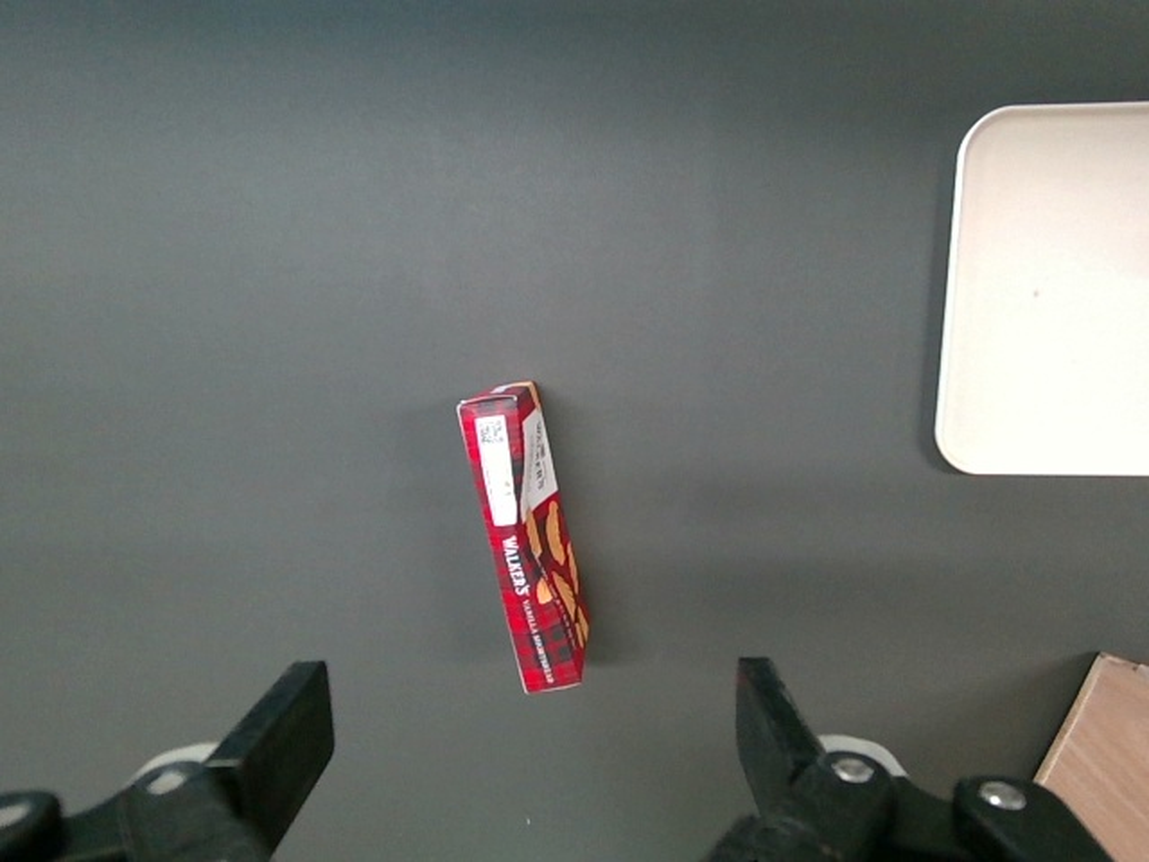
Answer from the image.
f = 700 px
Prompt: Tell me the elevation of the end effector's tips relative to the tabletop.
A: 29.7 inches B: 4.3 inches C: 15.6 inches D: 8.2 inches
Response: C: 15.6 inches

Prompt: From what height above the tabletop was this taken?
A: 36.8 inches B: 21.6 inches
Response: B: 21.6 inches

